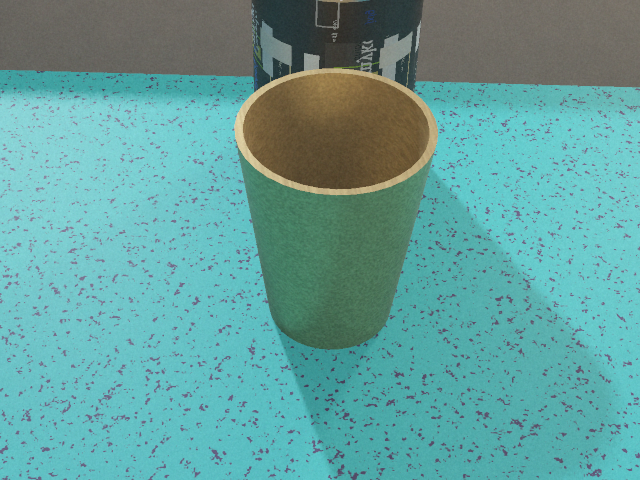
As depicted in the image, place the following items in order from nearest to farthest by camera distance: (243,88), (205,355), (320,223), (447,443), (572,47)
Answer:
(320,223) < (447,443) < (205,355) < (243,88) < (572,47)

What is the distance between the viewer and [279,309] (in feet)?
1.378

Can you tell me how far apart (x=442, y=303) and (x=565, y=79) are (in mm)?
325

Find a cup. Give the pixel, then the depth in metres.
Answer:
(333, 232), 0.368 metres

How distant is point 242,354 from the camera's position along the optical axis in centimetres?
42.3

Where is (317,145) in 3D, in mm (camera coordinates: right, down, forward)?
(-1, -38, 422)

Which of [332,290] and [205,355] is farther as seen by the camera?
[205,355]

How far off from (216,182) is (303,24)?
4.00 inches

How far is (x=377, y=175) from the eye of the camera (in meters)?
0.424

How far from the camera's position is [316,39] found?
0.430 m

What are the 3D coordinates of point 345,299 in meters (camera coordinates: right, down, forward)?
(0.010, 0.022, 0.400)

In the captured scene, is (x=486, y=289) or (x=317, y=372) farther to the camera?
(x=486, y=289)

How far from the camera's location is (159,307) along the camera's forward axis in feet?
1.445

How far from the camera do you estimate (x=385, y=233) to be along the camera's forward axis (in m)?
0.377

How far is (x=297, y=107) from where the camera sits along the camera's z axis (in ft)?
1.339

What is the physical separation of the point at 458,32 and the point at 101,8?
0.233 m

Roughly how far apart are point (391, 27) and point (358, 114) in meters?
0.045

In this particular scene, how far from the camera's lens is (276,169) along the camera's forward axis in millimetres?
417
